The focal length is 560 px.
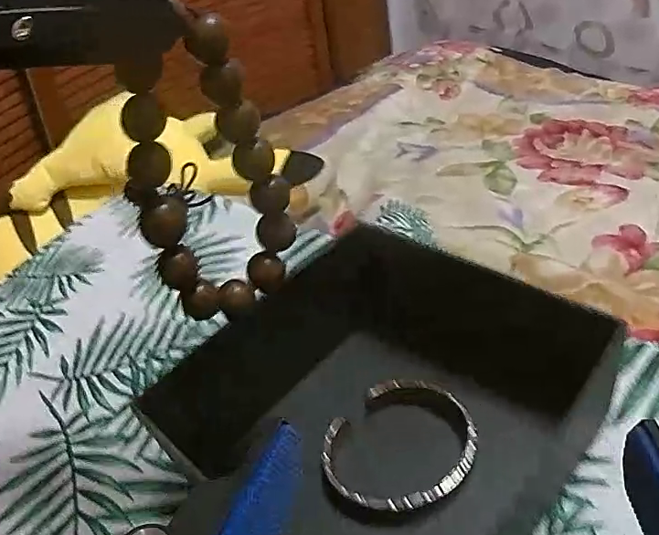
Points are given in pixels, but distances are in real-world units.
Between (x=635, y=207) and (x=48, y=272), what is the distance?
0.795 meters

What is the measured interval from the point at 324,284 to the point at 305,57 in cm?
118.3

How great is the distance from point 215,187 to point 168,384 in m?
0.611

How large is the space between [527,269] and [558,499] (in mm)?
552

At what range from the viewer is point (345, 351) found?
0.265 meters

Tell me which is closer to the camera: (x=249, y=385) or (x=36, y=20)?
(x=36, y=20)

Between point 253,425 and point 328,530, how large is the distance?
0.063 metres

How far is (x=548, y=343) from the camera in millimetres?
196

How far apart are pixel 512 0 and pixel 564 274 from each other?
1610mm

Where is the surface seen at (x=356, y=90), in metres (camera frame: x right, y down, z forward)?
(0.051, -0.404, 1.250)

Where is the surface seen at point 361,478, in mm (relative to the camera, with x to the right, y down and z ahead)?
(10, 81, 207)

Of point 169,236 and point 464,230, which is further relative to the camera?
point 464,230

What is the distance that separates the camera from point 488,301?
21.1 centimetres

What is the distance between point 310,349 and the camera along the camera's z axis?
0.829 feet

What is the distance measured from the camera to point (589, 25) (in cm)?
171.6

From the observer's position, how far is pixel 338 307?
256 mm

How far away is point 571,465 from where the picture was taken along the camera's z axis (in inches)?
6.86

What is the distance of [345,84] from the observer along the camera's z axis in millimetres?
1424

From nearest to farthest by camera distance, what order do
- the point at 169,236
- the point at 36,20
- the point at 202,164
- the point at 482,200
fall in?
the point at 36,20 → the point at 169,236 → the point at 202,164 → the point at 482,200

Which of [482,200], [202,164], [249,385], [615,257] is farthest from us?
[482,200]

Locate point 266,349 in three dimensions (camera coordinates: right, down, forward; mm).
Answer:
(-27, 34, 234)

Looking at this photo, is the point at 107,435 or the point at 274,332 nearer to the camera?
the point at 274,332

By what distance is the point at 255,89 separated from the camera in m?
1.235
